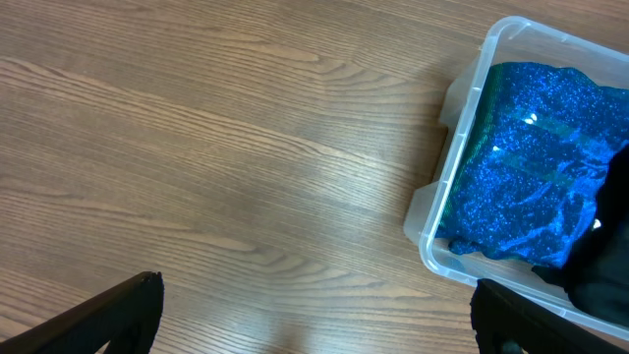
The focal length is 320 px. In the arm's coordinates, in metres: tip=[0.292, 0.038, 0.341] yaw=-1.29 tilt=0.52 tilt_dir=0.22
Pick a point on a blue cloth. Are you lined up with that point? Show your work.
Blue cloth: at (548, 134)
Where the gripper would land: (306, 218)
Offset right in the image ≈ 0.247 m
Offset up in the image ≈ 0.096 m
Image right, in the arm's axes = (cos(yaw), sin(yaw)) = (cos(-1.29), sin(-1.29)) = (0.277, -0.961)
Image up, in the arm's axes = (-sin(yaw), cos(yaw)) = (0.961, 0.277)
Move = offset right * image right + offset up * image up = 0.247 * (0.277, -0.961) + 0.096 * (0.961, 0.277) = (0.161, -0.211) m
Target = tip + move = (0.292, 0.038) + (0.161, -0.211) = (0.453, -0.173) m
Distance to move = sqrt(0.161^2 + (-0.211)^2) = 0.265 m
Lined up (within 0.02 m)? 0.265 >= 0.02, so no
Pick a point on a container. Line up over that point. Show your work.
Container: at (521, 40)
Where the gripper would land: (306, 218)
Offset right in the image ≈ 0.226 m
Offset up in the image ≈ 0.198 m
Image right, in the arm's axes = (cos(yaw), sin(yaw)) = (cos(-1.29), sin(-1.29)) = (0.277, -0.961)
Image up, in the arm's axes = (-sin(yaw), cos(yaw)) = (0.961, 0.277)
Move = offset right * image right + offset up * image up = 0.226 * (0.277, -0.961) + 0.198 * (0.961, 0.277) = (0.253, -0.162) m
Target = tip + move = (0.292, 0.038) + (0.253, -0.162) = (0.545, -0.124) m
Distance to move = sqrt(0.253^2 + (-0.162)^2) = 0.300 m
Already lined up (within 0.02 m)? 0.300 >= 0.02, so no
